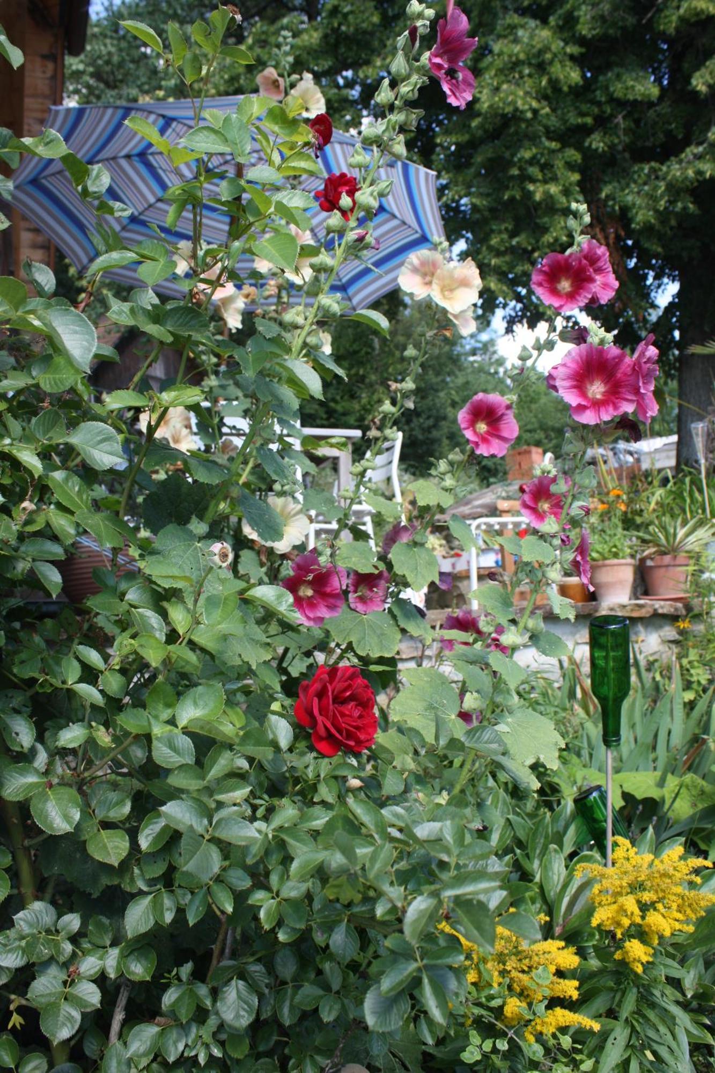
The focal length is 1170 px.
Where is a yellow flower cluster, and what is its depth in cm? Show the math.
Location: (523, 982)
Edges: (439, 924), (596, 1029)
Span in pixels = sqrt((596 - 439)^2 + (1029 - 924)^2) = 189 px
Actual span ≈ 33.3 cm
Depth = focal length * actual span / span in pixels = 1170 * 33.3 / 189 = 206.1 cm
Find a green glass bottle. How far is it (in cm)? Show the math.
Location: (610, 669)
Edges: (609, 615), (611, 747)
Span in pixels = sqrt((611 - 609)^2 + (747 - 615)^2) = 132 px
Actual span ≈ 27.9 cm
Depth = focal length * actual span / span in pixels = 1170 * 27.9 / 132 = 247.3 cm
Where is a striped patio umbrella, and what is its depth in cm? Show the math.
Location: (158, 174)
Edges: (20, 167), (441, 228)
Span in pixels = sqrt((441 - 20)^2 + (228 - 167)^2) = 425 px
Actual span ≈ 171.2 cm
Depth = focal length * actual span / span in pixels = 1170 * 171.2 / 425 = 471.3 cm
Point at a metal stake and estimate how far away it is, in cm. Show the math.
Location: (609, 807)
Edges: (609, 749), (609, 867)
Span in pixels = 867 - 749 = 118 px
Actual span ≈ 23.9 cm
Depth = focal length * actual span / span in pixels = 1170 * 23.9 / 118 = 237.0 cm
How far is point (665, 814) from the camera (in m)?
2.975
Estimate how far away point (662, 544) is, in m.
5.850
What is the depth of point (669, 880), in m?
2.176
